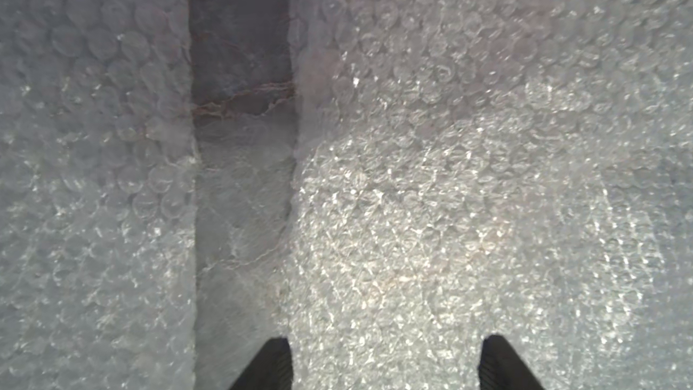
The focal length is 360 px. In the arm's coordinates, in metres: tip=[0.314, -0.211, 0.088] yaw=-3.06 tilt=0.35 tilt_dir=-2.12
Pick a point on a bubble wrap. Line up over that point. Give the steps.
Bubble wrap: at (31, 307)
Where the gripper would land: (343, 241)
Error right in the image: about -0.128 m
Error up in the image: about -0.016 m
Image right, in the arm's axes = (cos(yaw), sin(yaw)) = (cos(-3.06), sin(-3.06)) = (-0.997, -0.082)
Image up, in the arm's axes = (-sin(yaw), cos(yaw)) = (0.082, -0.997)
Move = error right * image right + error up * image up = -0.128 * (-0.997, -0.082) + (-0.016) * (0.082, -0.997) = (0.126, 0.026) m
Goal = tip + move = (0.314, -0.211) + (0.126, 0.026) = (0.440, -0.185) m
Distance to move = sqrt(0.126^2 + 0.026^2) = 0.129 m
Lined up before moving (within 0.02 m)? 0.129 >= 0.02, so no
